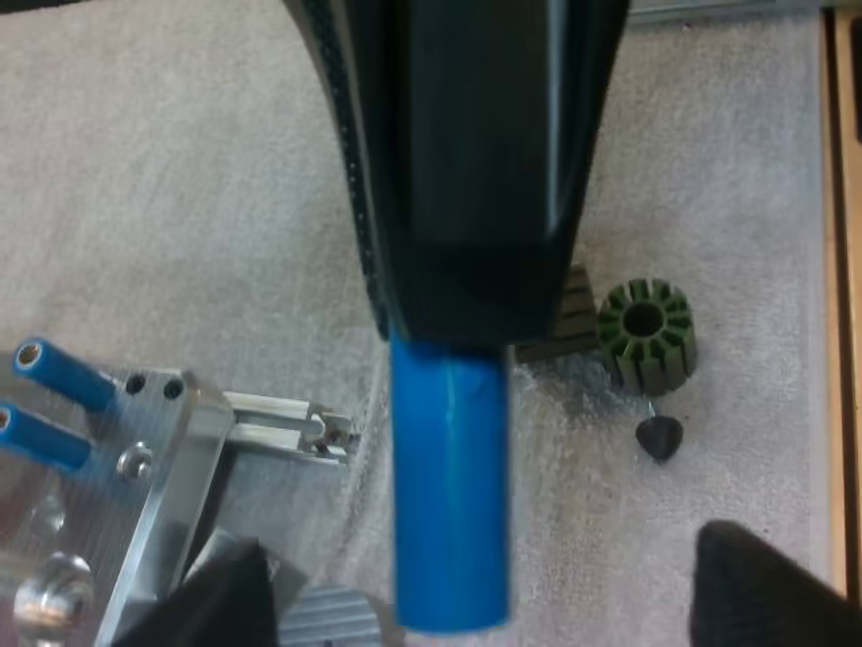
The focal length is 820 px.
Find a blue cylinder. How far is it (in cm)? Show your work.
Position in the image: (450, 396)
Endpoints: (395, 482), (507, 481)
Span in pixels = √((507 − 395)² + (482 − 481)²) = 112 px
Physical span ≈ 1.7 cm
Depth = focal length × physical span ÷ span in pixels = 820 × 1.7 ÷ 112 = 12.4 cm
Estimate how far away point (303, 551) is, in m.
0.39
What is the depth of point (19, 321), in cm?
51.5
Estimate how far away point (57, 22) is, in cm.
64.2
